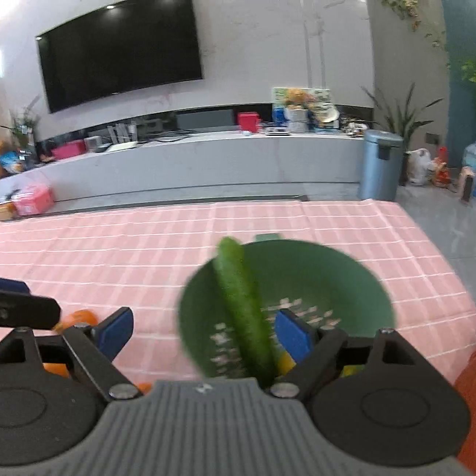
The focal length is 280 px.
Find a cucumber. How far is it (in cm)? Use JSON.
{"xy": [250, 326], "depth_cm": 23.6}
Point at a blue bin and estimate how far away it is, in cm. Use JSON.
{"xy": [383, 147], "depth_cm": 111.3}
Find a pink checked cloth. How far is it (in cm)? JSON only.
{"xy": [102, 261], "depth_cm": 44.8}
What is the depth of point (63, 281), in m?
0.413
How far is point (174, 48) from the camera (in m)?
1.387
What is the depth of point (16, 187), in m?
1.936
